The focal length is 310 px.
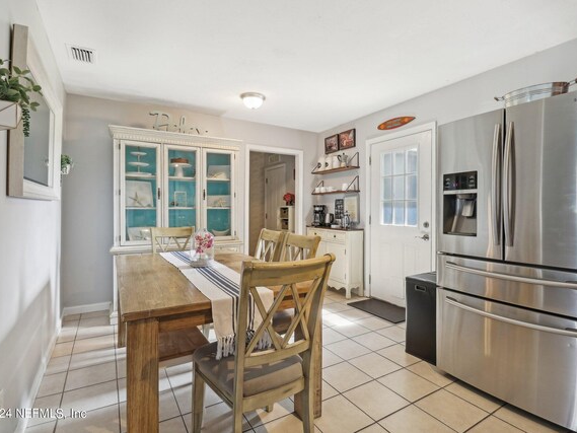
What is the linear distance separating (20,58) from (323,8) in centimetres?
170

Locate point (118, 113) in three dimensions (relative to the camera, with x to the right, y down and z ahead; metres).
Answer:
(-1.98, -1.21, 3.69)

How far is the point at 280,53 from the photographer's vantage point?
2.57 metres

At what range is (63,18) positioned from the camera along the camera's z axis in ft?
7.16

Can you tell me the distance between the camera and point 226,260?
247 centimetres

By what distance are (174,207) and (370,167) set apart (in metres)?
2.55

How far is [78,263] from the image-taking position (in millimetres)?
3529

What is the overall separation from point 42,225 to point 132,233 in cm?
128

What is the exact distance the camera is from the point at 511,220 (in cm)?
183

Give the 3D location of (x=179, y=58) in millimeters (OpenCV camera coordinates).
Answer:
(-927, -1358, 2697)

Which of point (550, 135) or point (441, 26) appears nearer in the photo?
point (550, 135)

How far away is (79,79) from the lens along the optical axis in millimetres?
3136

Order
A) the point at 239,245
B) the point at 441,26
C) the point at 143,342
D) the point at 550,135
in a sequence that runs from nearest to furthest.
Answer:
the point at 143,342 < the point at 550,135 < the point at 441,26 < the point at 239,245

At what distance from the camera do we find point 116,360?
2.52 m

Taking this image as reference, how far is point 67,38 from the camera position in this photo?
7.91ft

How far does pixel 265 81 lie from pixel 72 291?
3.10 meters

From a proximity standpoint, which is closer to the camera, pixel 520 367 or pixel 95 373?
pixel 520 367

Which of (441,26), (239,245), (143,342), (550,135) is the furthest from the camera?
(239,245)

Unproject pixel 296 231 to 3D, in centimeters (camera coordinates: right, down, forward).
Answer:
(14, 25, 501)

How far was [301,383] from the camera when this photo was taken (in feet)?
4.63

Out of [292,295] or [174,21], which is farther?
[174,21]

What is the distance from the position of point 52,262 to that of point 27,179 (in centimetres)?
123

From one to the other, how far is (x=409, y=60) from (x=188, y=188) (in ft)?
9.14
